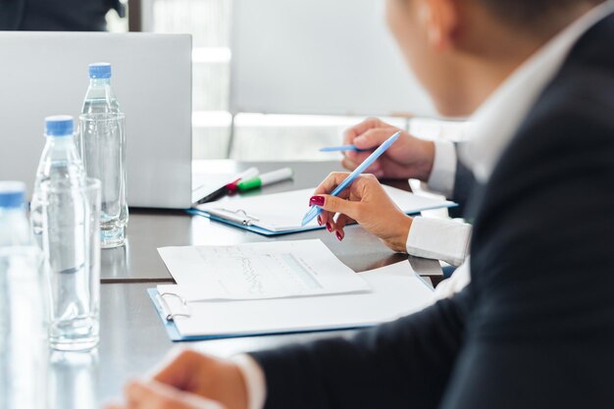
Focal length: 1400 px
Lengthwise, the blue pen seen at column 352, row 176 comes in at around 0.16 m.
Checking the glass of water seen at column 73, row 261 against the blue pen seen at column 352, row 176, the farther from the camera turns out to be the blue pen.
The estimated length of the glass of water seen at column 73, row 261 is 0.16 m.
